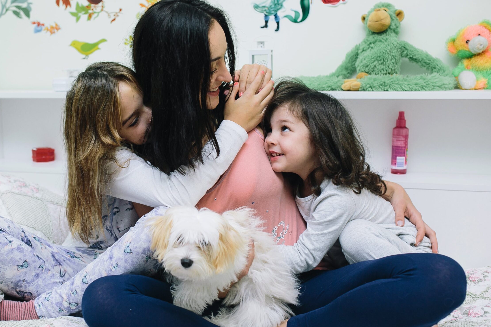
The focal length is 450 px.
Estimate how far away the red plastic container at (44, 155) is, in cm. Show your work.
Edge pixels: (32, 155), (54, 154)
Actual size ≈ 10.0 cm
Size in the image = sqrt((54 - 32)^2 + (155 - 154)^2) = 22 px
Distance from the camera = focal length * actual size / size in the image = 450 * 10.0 / 22 = 204.5 cm
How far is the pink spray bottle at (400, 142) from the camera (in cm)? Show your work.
Edge pixels: (401, 110), (399, 174)
Actual size ≈ 22.3 cm
Size in the image = sqrt((401 - 399)^2 + (174 - 110)^2) = 64 px
Distance from the camera = focal length * actual size / size in the image = 450 * 22.3 / 64 = 156.8 cm
